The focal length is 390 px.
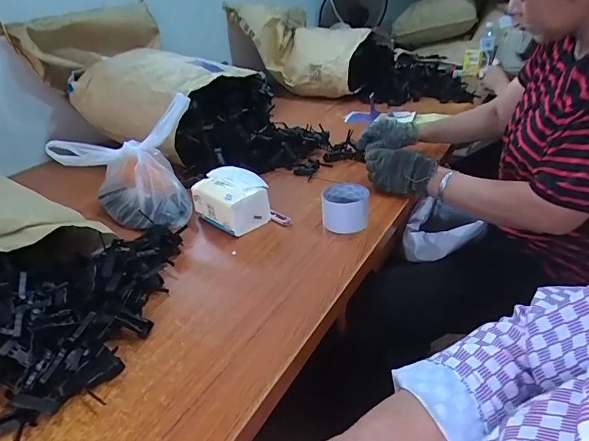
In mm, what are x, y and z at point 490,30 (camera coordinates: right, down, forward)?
(759, -738, 1497)

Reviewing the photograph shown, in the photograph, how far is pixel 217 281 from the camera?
0.612m

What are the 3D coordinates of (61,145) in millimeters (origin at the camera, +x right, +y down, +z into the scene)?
(-449, -144, 746)

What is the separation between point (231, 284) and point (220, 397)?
0.202 m

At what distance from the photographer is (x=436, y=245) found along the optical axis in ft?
2.584

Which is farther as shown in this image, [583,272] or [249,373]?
[583,272]

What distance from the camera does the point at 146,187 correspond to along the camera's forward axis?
73.9cm

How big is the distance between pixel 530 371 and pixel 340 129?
1.030 meters

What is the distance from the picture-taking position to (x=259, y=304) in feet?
1.821

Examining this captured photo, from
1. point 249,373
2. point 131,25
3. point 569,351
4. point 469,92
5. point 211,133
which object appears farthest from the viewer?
point 469,92

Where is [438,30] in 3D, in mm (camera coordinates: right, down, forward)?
(729, -965, 1966)

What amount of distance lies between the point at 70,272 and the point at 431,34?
204.3 cm

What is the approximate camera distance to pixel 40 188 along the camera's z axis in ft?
3.708

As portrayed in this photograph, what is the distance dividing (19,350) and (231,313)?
24.5 cm

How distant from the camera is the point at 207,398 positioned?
1.401ft

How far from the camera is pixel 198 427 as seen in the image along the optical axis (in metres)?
0.400

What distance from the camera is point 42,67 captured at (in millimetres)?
993

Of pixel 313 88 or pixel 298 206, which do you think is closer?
pixel 298 206

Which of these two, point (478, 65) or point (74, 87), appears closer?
point (74, 87)

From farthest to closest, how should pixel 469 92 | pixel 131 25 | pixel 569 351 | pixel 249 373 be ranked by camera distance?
pixel 469 92 > pixel 131 25 > pixel 249 373 > pixel 569 351

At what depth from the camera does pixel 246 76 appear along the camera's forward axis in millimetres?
1064

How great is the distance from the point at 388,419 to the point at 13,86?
3.874 ft

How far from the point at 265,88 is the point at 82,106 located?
0.493 m
